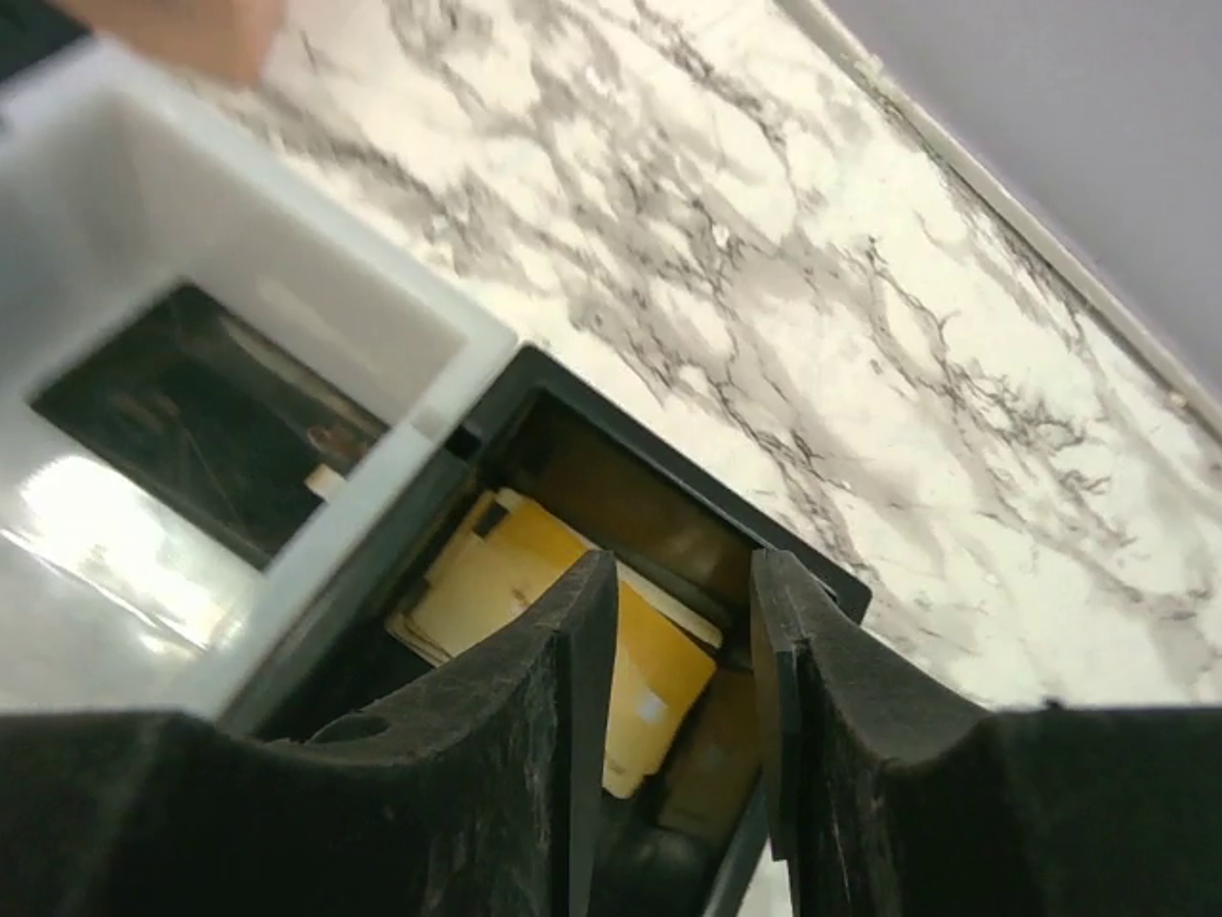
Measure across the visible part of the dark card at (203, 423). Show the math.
Real span ~ 5.6 cm
Edge pixels: (153, 494), (265, 339)
Apparent span = sqrt((265 - 153)**2 + (494 - 339)**2) = 191 px
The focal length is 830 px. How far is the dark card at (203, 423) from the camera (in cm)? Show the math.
Depth = focal length * real span / apparent span = 830 * 5.6 / 191 = 24.3 cm
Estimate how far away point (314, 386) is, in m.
0.258
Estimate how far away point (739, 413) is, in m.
0.333
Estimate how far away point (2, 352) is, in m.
0.213
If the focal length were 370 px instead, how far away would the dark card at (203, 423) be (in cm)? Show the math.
Depth = focal length * real span / apparent span = 370 * 5.6 / 191 = 10.8 cm
